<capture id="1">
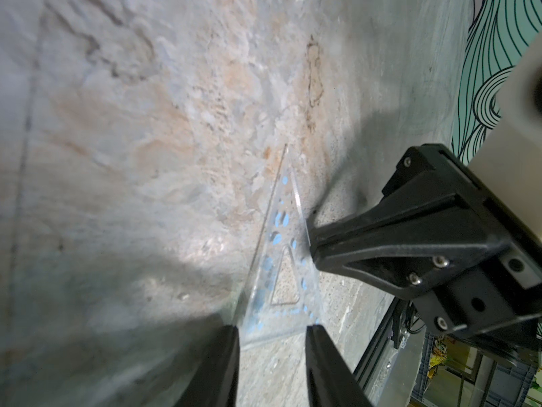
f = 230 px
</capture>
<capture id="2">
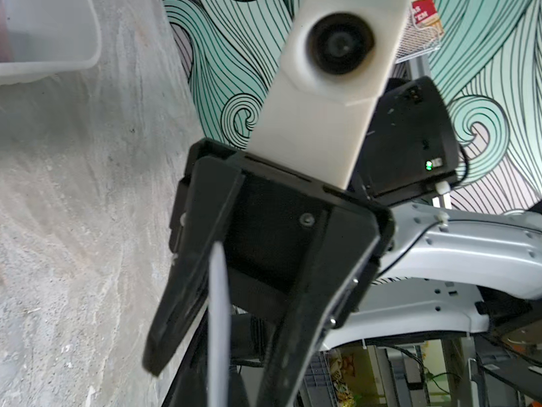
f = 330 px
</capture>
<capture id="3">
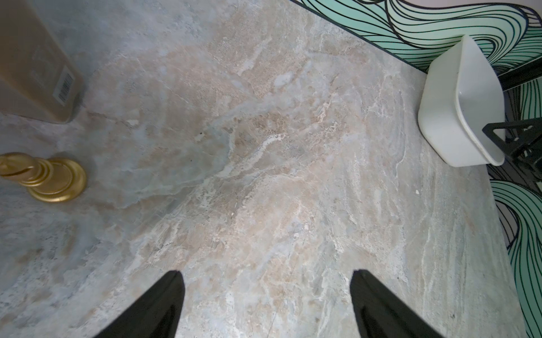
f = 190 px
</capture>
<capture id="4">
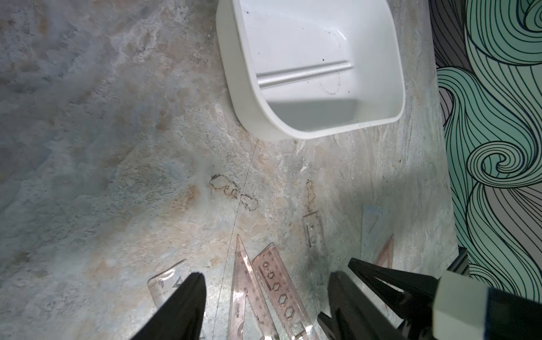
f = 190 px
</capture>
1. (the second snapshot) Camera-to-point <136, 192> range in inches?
About 15.2 inches
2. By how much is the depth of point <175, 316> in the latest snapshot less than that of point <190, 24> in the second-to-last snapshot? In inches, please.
5.4 inches
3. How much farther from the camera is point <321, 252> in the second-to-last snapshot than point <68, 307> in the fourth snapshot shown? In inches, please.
3.7 inches
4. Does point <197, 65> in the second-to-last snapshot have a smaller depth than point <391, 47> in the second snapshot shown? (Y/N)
N
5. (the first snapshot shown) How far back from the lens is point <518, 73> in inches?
About 3.8 inches
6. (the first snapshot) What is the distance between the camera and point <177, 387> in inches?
About 3.2 inches
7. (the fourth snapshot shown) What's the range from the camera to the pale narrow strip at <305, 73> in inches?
About 9.7 inches
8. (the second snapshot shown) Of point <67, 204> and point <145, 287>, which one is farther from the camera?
Point <145, 287>
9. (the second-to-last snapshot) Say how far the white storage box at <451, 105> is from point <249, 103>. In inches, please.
About 13.8 inches
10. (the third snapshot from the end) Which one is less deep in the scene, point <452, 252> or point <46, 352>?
Point <46, 352>
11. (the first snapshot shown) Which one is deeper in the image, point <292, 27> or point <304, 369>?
Point <304, 369>
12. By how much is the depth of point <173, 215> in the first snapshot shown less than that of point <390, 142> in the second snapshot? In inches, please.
5.7 inches
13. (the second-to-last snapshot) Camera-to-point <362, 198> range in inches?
About 10.2 inches
